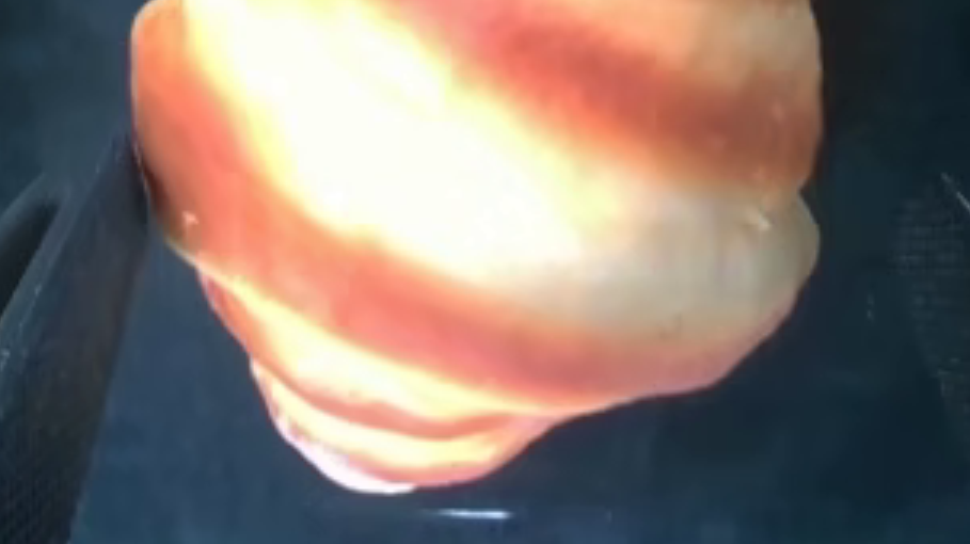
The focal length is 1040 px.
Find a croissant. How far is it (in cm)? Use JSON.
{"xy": [501, 78], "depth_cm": 8.7}
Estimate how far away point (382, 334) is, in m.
0.100
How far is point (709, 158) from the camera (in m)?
0.091
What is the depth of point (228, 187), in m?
0.102
